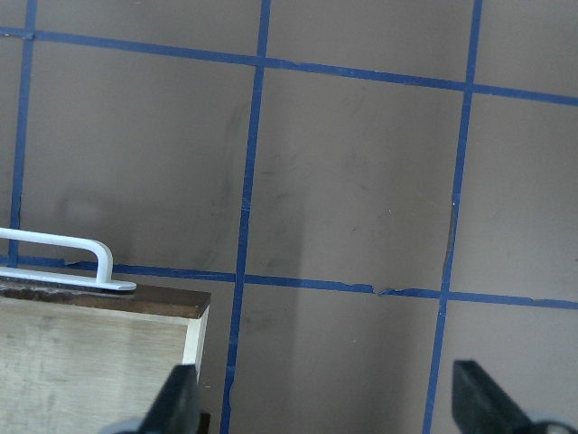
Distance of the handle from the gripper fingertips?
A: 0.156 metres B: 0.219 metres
B
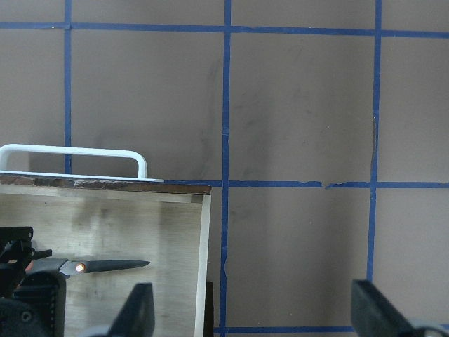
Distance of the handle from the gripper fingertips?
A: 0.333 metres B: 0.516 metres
A
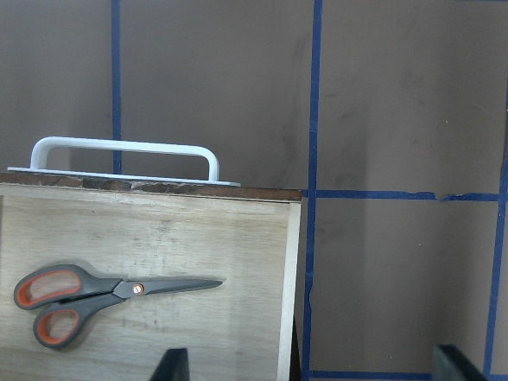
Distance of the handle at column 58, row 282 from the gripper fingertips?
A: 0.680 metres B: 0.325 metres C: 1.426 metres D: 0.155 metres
B
